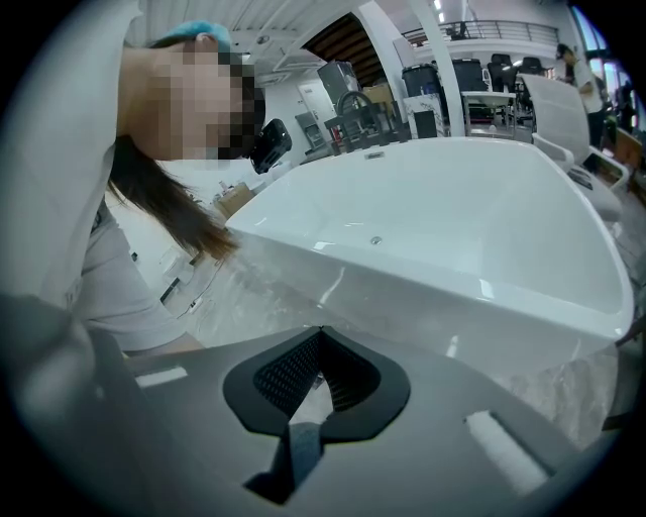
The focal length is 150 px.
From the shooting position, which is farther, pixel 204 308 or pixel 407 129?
pixel 407 129

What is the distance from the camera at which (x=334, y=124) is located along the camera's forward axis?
7.075 ft

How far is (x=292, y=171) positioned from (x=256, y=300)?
1076mm

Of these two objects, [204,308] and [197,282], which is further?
[197,282]

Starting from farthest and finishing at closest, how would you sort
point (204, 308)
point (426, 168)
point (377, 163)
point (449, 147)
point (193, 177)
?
point (193, 177), point (204, 308), point (377, 163), point (426, 168), point (449, 147)

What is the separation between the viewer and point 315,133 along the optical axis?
366.7cm

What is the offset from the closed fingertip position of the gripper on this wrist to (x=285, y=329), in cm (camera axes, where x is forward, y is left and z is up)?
(73.8, 21.9, -40.6)

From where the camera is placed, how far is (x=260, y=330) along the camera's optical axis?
89.7cm

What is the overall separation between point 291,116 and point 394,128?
9.119 feet

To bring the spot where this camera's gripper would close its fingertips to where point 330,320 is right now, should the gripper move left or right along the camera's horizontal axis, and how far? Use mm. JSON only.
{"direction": "right", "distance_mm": 49}

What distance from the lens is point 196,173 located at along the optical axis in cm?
226.0

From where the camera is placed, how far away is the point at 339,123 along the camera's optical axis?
6.907ft

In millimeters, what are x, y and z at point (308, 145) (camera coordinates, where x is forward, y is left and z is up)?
(3810, 412, 3063)

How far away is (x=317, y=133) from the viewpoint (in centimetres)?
371.4

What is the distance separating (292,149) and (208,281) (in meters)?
3.65

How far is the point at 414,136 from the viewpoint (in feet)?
5.33

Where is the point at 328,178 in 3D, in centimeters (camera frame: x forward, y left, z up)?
(94.6, -3.8, 49.6)

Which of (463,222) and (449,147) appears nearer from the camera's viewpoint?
(449,147)

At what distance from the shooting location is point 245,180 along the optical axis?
2891mm

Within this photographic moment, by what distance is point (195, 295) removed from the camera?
1656 millimetres

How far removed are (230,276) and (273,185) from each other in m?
1.14

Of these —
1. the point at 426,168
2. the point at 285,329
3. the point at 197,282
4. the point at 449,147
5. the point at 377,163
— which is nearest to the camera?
the point at 449,147

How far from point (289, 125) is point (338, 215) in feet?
12.75

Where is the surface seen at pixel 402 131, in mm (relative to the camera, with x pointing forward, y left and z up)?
(2002, -1346, 2063)

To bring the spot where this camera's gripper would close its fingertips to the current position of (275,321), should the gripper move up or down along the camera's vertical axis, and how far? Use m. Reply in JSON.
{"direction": "down", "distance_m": 0.389}

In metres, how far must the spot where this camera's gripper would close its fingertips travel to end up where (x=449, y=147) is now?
0.79

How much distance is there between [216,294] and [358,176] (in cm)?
172.9
